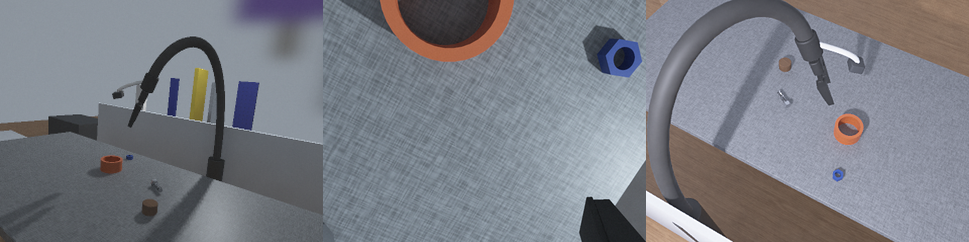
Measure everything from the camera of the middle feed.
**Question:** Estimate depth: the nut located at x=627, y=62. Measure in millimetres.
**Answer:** 340 millimetres

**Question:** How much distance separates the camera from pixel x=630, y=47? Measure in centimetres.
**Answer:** 32.7 centimetres

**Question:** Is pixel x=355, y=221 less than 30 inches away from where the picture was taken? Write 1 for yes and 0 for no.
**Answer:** 1

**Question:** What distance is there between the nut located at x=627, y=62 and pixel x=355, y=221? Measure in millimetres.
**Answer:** 293 millimetres

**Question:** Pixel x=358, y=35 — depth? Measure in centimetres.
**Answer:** 30.1 centimetres

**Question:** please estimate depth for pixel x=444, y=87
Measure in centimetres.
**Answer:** 32.4 centimetres

